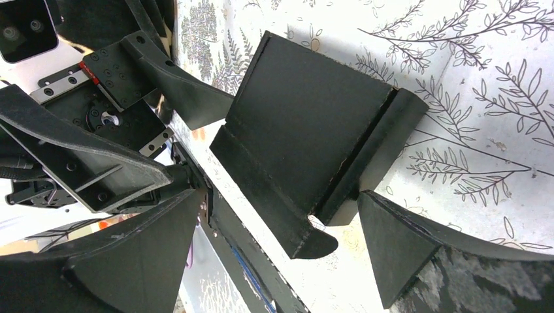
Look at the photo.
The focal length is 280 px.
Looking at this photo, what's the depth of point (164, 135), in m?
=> ~0.276m
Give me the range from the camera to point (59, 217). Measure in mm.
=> ~403mm
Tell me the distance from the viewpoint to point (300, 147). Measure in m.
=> ~0.165m
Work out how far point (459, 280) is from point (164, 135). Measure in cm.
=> ~26.7cm
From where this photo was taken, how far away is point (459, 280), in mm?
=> ~66mm
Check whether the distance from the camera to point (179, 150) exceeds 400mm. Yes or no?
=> yes
